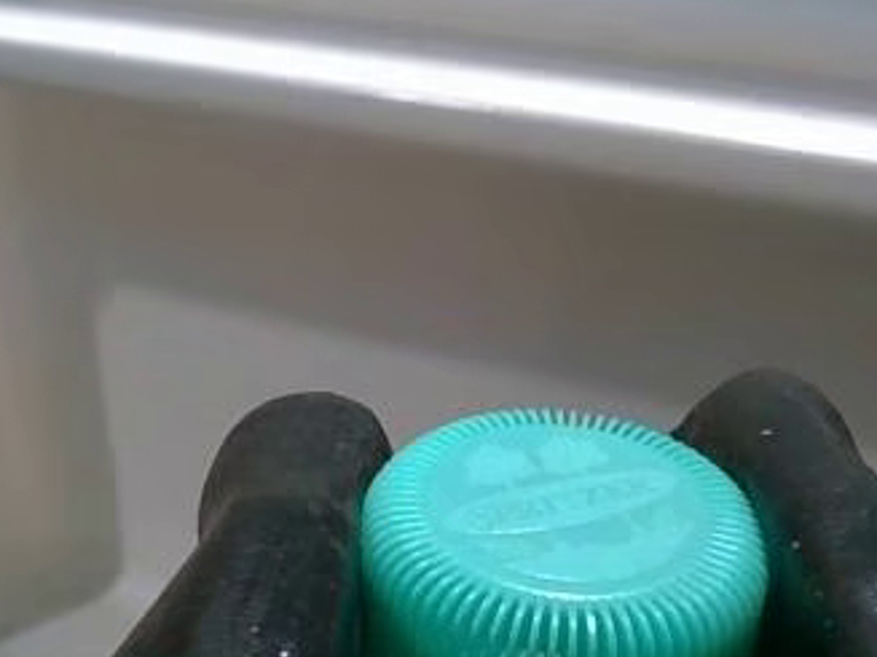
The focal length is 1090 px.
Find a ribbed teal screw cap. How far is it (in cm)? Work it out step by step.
Location: (561, 564)
Opposite edges: (368, 616), (757, 616)
Span in the image = 757 - 368 = 389 px
True span: about 2.6 cm
Depth = focal length * true span / span in the image = 1090 * 2.6 / 389 = 7.3 cm
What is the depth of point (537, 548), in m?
0.07
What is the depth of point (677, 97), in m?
0.17
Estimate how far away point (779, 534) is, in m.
0.08
